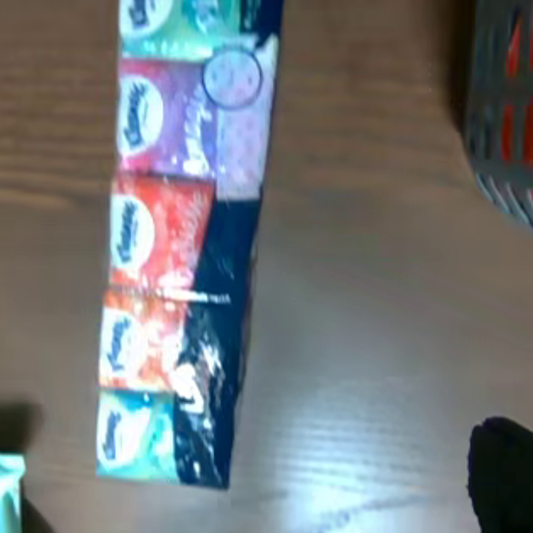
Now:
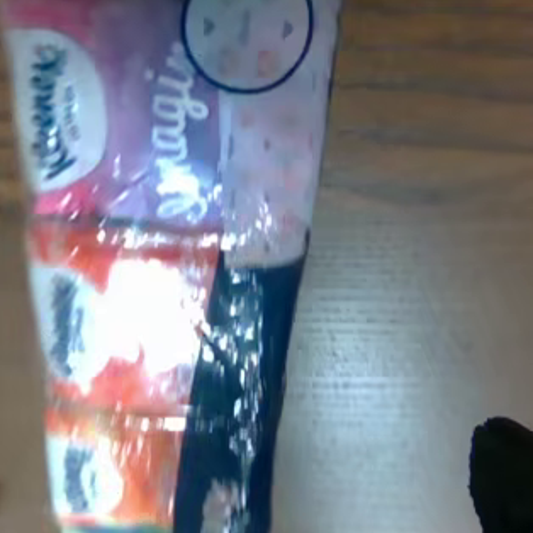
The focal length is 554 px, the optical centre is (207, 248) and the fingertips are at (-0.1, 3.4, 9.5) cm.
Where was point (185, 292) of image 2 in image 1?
[195, 213]
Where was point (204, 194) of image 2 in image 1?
[208, 159]
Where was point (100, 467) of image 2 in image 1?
[135, 332]
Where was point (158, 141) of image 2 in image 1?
[187, 130]
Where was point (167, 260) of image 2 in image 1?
[186, 194]
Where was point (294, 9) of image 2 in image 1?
[253, 72]
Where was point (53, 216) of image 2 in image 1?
[128, 170]
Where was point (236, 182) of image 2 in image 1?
[224, 153]
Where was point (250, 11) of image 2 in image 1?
[233, 70]
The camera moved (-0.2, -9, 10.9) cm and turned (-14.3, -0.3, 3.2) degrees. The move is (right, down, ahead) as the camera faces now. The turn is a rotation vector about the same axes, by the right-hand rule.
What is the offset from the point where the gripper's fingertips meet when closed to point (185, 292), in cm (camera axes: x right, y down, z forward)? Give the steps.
Same point in image 1: (195, 213)
Lens distortion: small
Without the rotation = (195, 213) rotated by (14.3, 0.3, -3.2) degrees = (191, 70)
Parallax in y = 70 - 292 = -222 px
Pixels from centre = 70 - 248 = -178 px
Depth = (focal length * move down - pixels from centre * move ahead) / parallax = (554 * (-9) - (-178) * 10.9) / (-222) = (-4986 - (-1940.2)) / (-222) = -3045.8 / (-222) = 13.7 cm
Right of the camera = (x - centre x) * depth / focal length = (185 - 207) * 13.7 / 554 = -0.5 cm
Down from the camera = (y - centre y) * depth / focal length = (292 - 248) * 13.7 / 554 = 1.1 cm
From the fingertips = (right, down, depth) - fingertips = (-0.5, 1.1, 13.7) - (-0.1, 3.4, 9.5) = (-0.4, -2.3, 4.2) cm
Is that point where the fingertips would close? no
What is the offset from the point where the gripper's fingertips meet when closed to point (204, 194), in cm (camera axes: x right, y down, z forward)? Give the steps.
Same point in image 1: (208, 159)
Lens distortion: small
Without the rotation = (208, 159) rotated by (14.3, 0.3, -3.2) degrees = (202, 8)
Parallax in y = 8 - 194 = -186 px
Pixels from centre = 8 - 248 = -240 px
Depth = (focal length * move down - pixels from centre * move ahead) / parallax = (554 * (-9) - (-240) * 10.9) / (-186) = (-4986 - (-2616)) / (-186) = -2370 / (-186) = 12.7 cm
Right of the camera = (x - centre x) * depth / focal length = (204 - 207) * 12.7 / 554 = -0.1 cm
Down from the camera = (y - centre y) * depth / focal length = (194 - 248) * 12.7 / 554 = -1.2 cm
From the fingertips = (right, down, depth) - fingertips = (-0.1, -1.2, 12.7) - (-0.1, 3.4, 9.5) = (0.0, -4.6, 3.2) cm
Is that point where the fingertips would close? no
